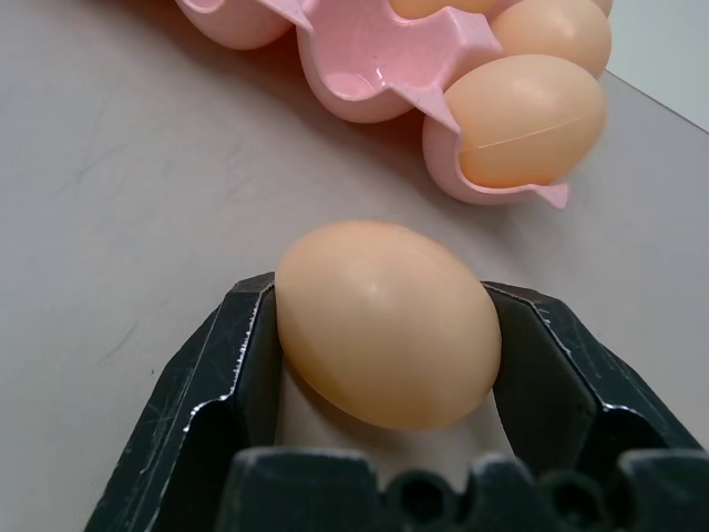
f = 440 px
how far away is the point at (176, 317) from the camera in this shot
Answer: Depth: 0.098 m.
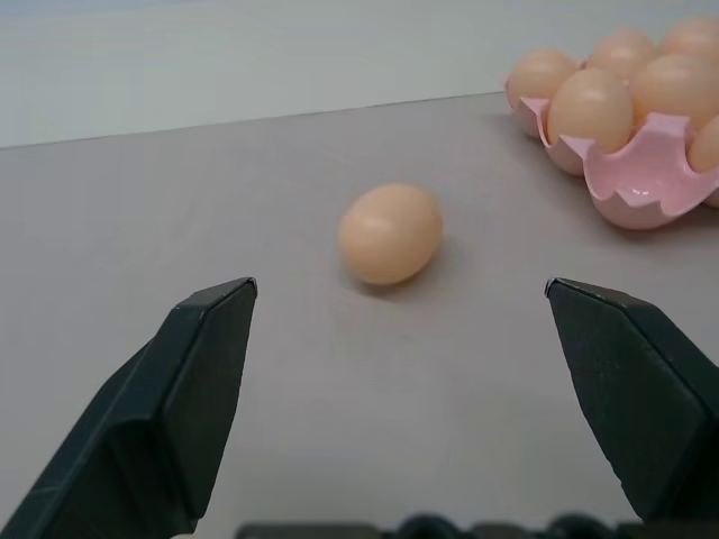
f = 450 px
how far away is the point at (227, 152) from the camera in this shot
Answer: Depth: 0.279 m.
